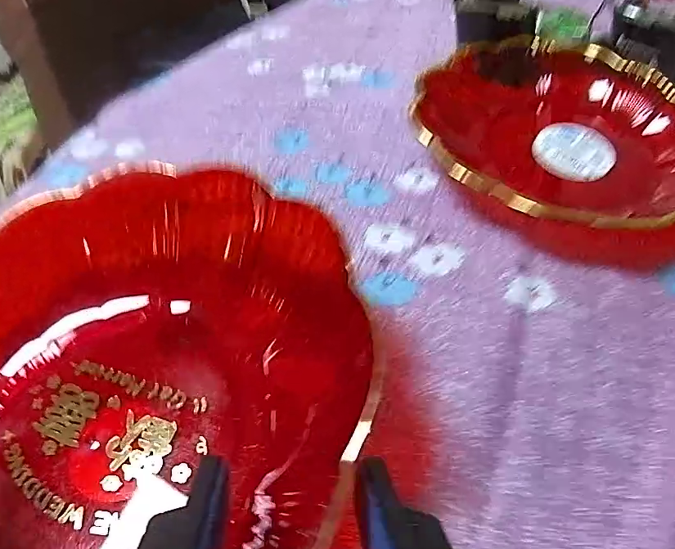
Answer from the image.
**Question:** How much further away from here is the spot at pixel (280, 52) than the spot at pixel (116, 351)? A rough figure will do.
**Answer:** 206 millimeters, approximately.

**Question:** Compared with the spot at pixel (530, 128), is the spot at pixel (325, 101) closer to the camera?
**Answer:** No.

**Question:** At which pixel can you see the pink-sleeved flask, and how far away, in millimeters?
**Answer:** I can't see the pink-sleeved flask here.

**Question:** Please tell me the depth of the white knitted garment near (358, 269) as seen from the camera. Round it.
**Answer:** I can't find the white knitted garment in this picture.

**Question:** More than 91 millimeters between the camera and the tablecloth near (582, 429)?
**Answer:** Yes.

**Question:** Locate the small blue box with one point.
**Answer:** There isn't a small blue box in this view.

